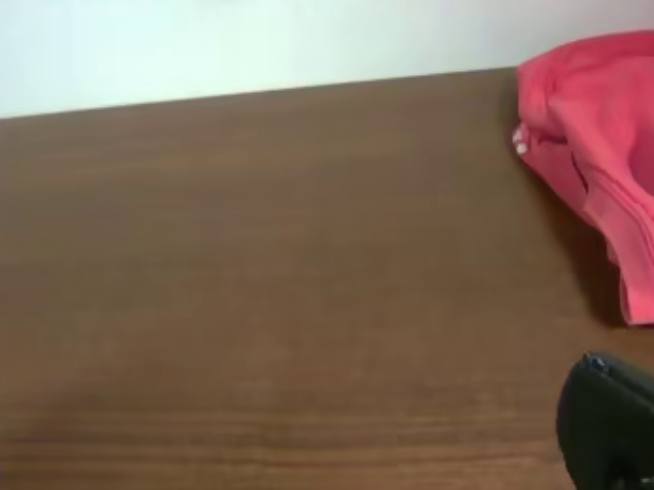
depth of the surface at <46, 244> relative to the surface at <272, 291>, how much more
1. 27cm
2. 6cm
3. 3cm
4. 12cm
2
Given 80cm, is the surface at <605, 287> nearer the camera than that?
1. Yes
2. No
1
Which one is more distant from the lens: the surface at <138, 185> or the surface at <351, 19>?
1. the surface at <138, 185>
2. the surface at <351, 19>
2
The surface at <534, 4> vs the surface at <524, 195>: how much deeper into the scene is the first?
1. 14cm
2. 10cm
1
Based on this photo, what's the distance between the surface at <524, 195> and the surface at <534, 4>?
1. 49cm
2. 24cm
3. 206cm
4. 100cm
2
